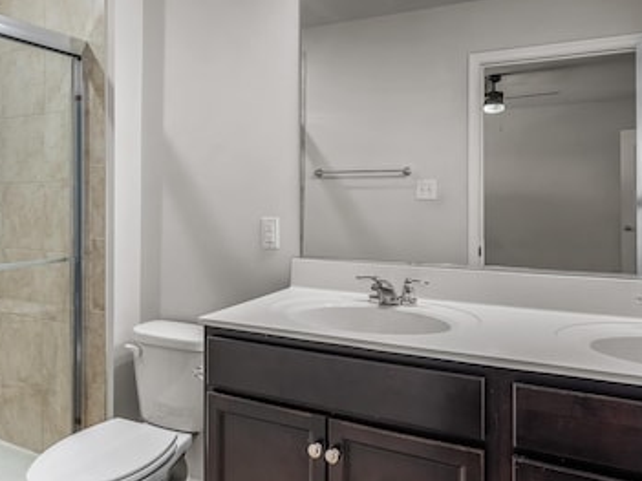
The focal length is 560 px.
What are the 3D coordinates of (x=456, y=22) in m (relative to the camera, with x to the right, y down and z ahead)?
(0.43, -0.70, 1.79)

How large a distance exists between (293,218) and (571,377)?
1.11 meters

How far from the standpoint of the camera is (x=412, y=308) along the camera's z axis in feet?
5.77

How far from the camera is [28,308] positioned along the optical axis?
232 cm

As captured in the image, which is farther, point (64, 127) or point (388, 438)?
point (64, 127)

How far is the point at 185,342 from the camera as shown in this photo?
2.06 m

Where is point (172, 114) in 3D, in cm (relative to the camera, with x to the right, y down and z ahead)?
(-62, -53, 227)

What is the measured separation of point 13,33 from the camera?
79.2 inches

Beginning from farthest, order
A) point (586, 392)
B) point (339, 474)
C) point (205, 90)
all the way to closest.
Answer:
1. point (205, 90)
2. point (339, 474)
3. point (586, 392)

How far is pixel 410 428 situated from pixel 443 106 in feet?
3.28

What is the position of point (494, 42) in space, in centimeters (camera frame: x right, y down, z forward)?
(54, -62, 175)

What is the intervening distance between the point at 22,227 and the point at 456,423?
6.08 feet

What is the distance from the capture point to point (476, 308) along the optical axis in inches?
69.1

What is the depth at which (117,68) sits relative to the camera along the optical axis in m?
2.21

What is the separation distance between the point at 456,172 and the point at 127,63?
141 centimetres

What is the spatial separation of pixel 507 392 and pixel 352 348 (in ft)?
1.15

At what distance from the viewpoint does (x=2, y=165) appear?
2218 mm

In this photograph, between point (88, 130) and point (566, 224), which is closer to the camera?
point (566, 224)

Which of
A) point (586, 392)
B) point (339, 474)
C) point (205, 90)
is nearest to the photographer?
point (586, 392)

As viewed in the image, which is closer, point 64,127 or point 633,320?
point 633,320

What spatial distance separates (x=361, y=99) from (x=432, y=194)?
0.41m

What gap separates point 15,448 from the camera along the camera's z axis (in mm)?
2368

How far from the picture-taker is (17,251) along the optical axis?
7.36 feet
